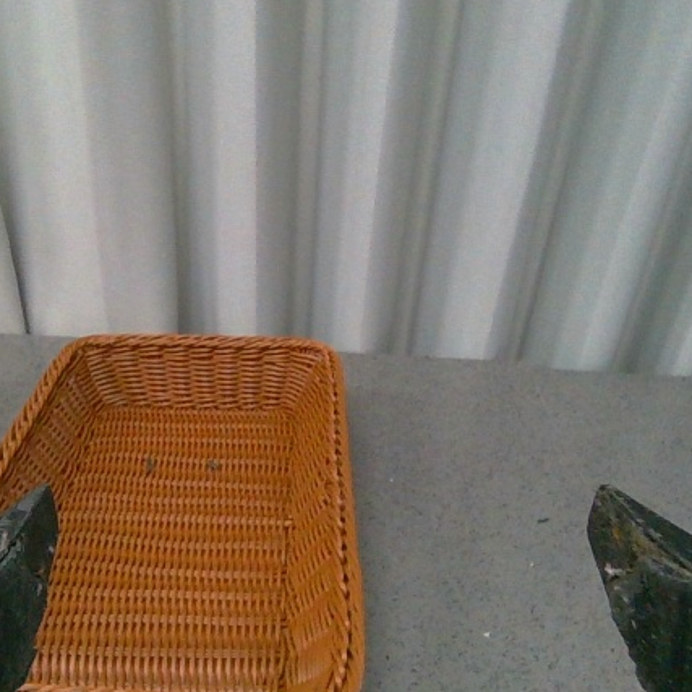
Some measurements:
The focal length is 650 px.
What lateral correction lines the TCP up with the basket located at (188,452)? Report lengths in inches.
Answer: 2.6 inches to the left
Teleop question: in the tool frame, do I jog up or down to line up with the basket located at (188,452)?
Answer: down
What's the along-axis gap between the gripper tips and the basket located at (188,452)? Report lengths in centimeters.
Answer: roughly 34.3 centimeters
